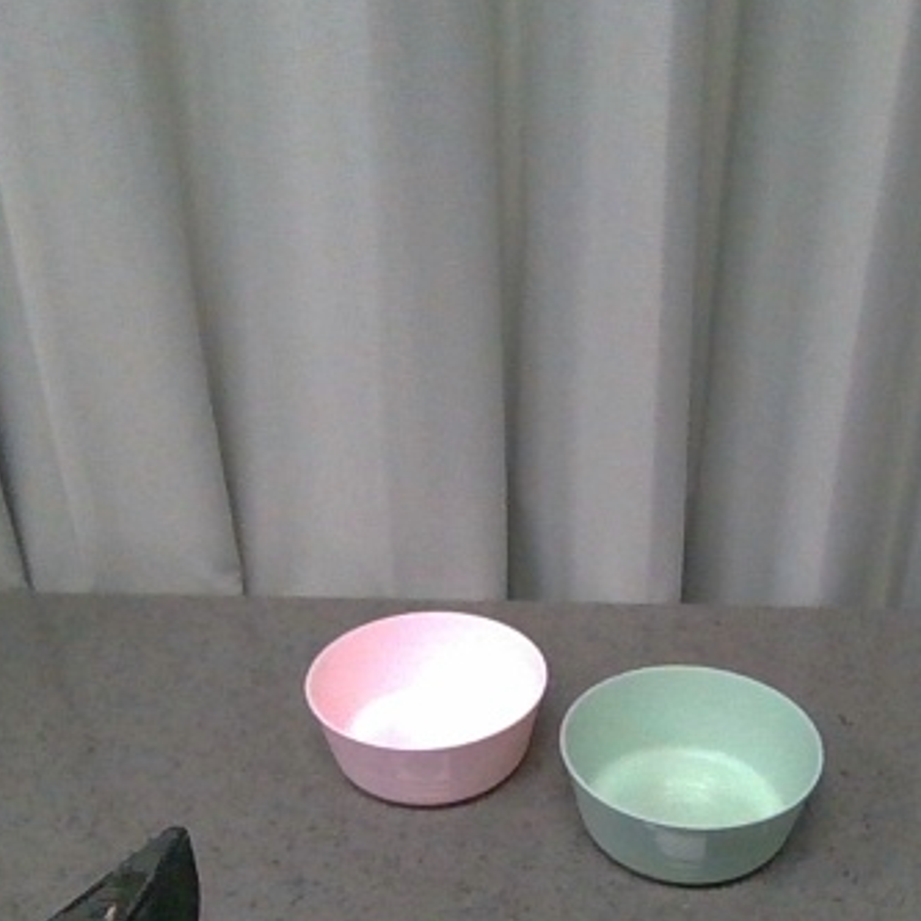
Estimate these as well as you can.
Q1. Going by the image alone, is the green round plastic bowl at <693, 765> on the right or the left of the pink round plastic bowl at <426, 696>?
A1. right

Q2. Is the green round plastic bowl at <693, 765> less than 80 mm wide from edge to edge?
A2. no

